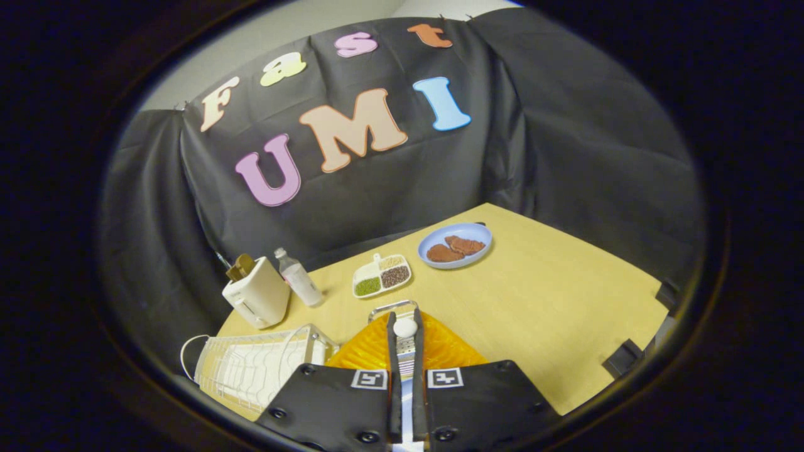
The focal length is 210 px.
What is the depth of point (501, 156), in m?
0.774
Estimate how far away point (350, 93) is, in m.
0.620
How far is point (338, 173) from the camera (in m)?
0.744
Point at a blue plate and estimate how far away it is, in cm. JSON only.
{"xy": [470, 231], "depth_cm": 56.2}
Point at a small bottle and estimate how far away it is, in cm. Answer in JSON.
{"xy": [291, 270], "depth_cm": 45.9}
